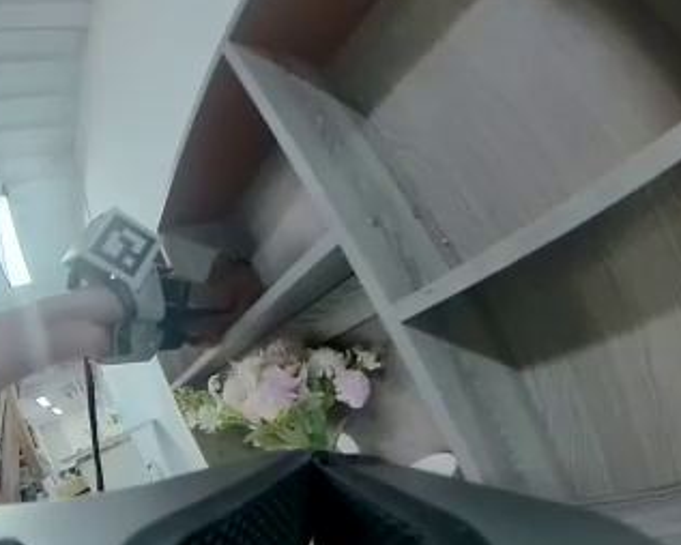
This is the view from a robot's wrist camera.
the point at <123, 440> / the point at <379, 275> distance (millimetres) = 1616
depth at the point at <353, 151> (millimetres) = 276
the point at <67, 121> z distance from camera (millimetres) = 1543
